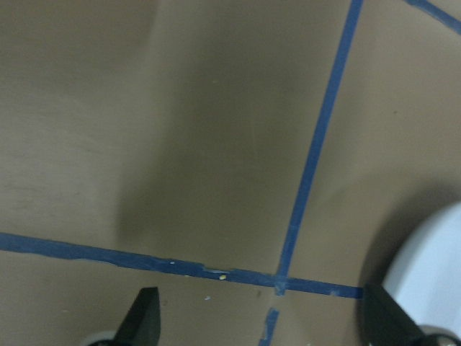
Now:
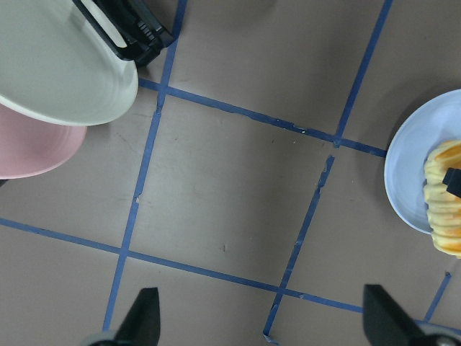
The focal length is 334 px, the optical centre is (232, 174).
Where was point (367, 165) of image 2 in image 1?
[332, 315]
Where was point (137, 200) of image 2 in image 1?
out of view
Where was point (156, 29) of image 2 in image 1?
out of view
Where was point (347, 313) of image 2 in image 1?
out of view
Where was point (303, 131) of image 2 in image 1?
[222, 276]
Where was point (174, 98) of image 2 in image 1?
out of view
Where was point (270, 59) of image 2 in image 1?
[150, 148]
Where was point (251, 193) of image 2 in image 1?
out of view
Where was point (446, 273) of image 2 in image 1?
out of view
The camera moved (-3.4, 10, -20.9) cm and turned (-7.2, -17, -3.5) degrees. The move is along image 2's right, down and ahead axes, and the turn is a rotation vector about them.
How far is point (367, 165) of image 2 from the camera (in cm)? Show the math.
Match in image 1: (332, 315)
Lens distortion: small
Corrected for the turn = (332, 315) rotated by (7.2, 17, 3.5) degrees = (437, 293)
Parallax in y = 293 - 165 = 128 px
Pixels from centre = 293 - 174 = 119 px
Depth = (focal length * move down - pixels from centre * move ahead) / parallax = (334 * 10 - 119 * (-20.9)) / 128 = (3340 - (-2487.1)) / 128 = 5827.1 / 128 = 45.5 cm
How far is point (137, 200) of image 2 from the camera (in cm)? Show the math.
Match in image 1: out of view, so can't triangulate
Estimated depth: about 46.0 cm
